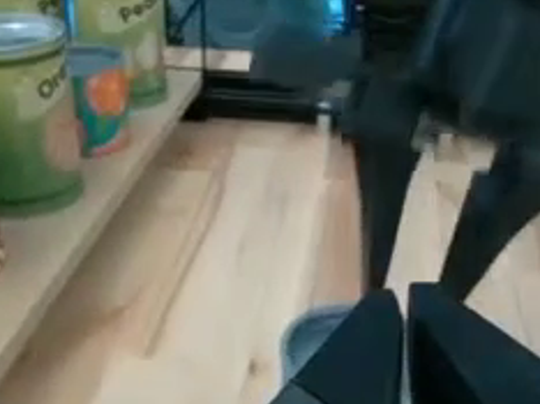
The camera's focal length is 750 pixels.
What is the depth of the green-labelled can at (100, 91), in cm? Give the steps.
True size ≈ 7.1 cm
Opposite edges: (92, 46), (112, 150)
Apparent size = √((112 - 92)² + (150 - 46)²) = 106 px
Depth = focal length · true size / apparent size = 750 · 7.1 / 106 = 50.2 cm
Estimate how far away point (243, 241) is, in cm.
49.5
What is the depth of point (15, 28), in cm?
40.5
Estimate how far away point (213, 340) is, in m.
0.41
